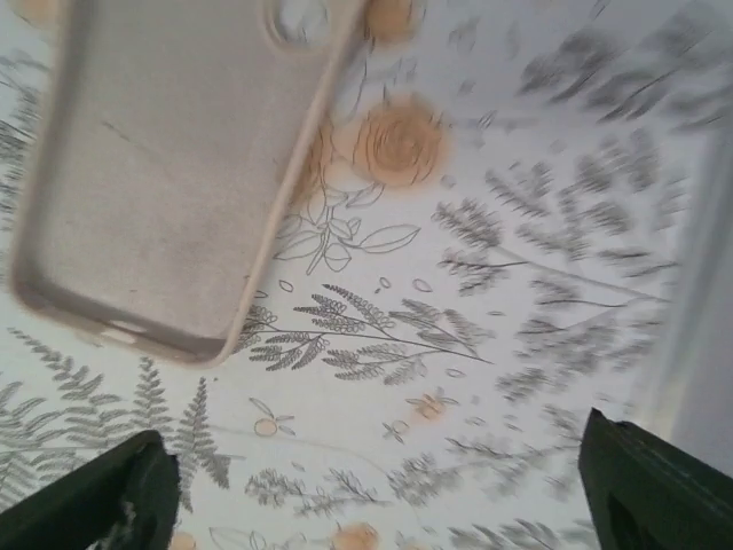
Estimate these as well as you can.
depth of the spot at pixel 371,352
18.0 cm
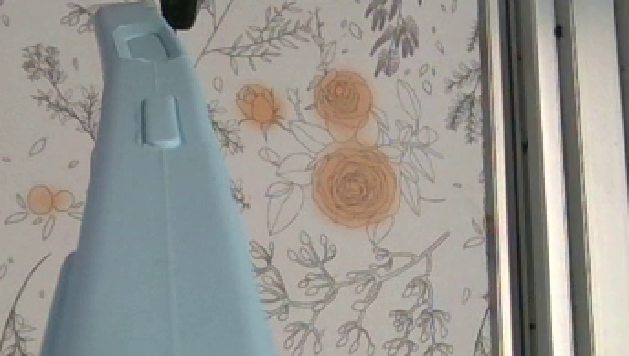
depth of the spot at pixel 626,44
41.7 cm
